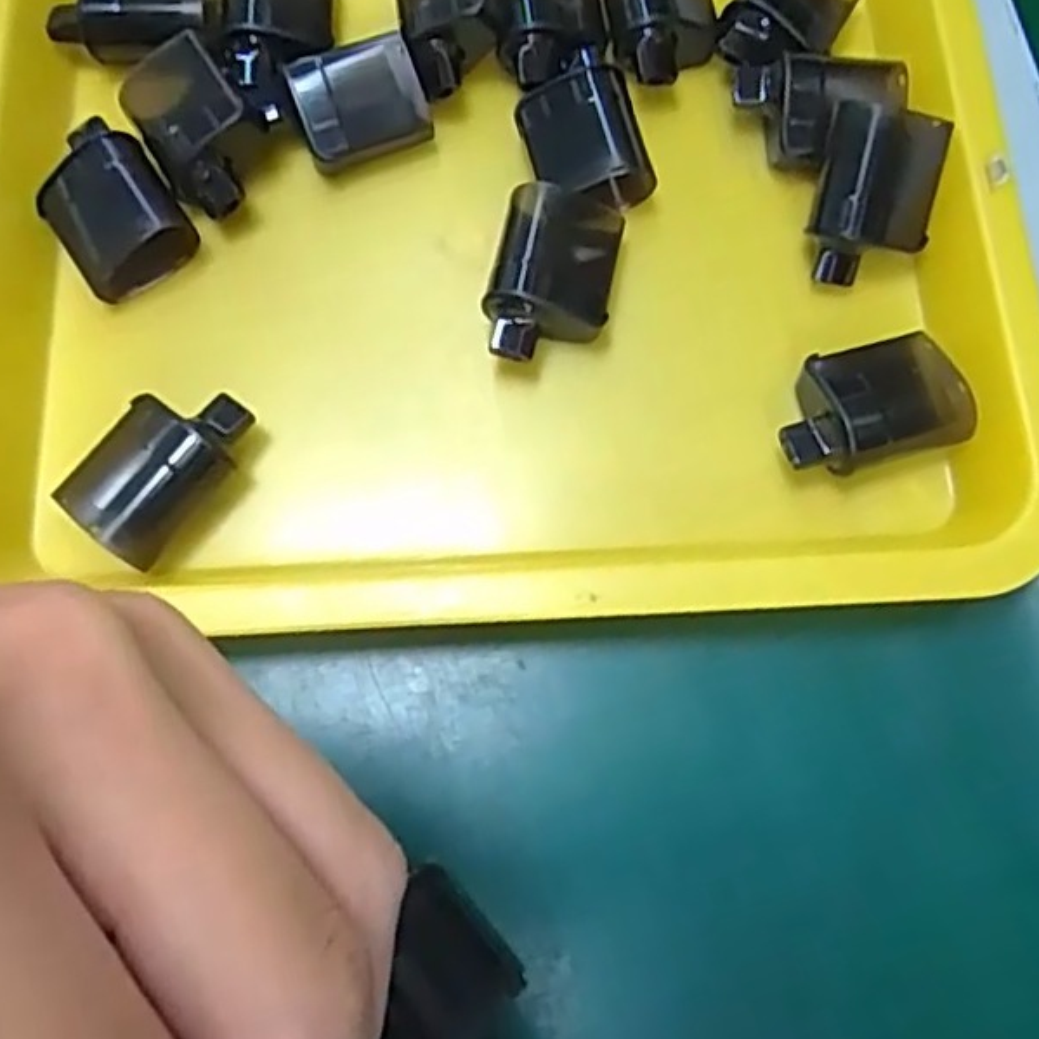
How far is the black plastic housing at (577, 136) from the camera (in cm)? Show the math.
Endpoints: (574, 69), (619, 207)
True size: about 4.8 cm
Size in the image = sqrt((619 - 574)^2 + (207 - 69)^2) = 145 px
Focal length: about 990 px
Depth = focal length * true size / size in the image = 990 * 4.8 / 145 = 32.8 cm
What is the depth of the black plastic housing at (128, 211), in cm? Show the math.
Endpoints: (70, 133), (166, 276)
True size: about 5.5 cm
Size in the image = sqrt((166 - 70)^2 + (276 - 133)^2) = 172 px
Depth = focal length * true size / size in the image = 990 * 5.5 / 172 = 31.7 cm
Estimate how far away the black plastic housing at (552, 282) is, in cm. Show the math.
Endpoints: (571, 192), (523, 363)
True size: about 5.6 cm
Size in the image = sqrt((571 - 523)^2 + (363 - 192)^2) = 178 px
Depth = focal length * true size / size in the image = 990 * 5.6 / 178 = 31.1 cm
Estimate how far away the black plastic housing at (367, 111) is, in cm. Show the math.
Endpoints: (299, 125), (420, 82)
True size: about 4.3 cm
Size in the image = sqrt((420 - 299)^2 + (125 - 82)^2) = 128 px
Depth = focal length * true size / size in the image = 990 * 4.3 / 128 = 33.3 cm
